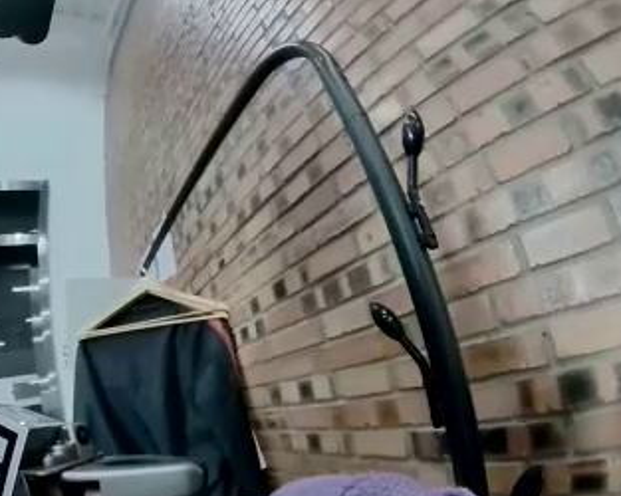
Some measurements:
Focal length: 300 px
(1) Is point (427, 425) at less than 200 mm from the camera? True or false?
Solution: false
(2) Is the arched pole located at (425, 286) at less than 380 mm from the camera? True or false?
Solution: true
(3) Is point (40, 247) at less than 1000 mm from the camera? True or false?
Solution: false
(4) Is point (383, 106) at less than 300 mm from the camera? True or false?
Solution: false
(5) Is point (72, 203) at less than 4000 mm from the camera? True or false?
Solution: true
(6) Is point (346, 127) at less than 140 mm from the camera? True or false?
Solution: false
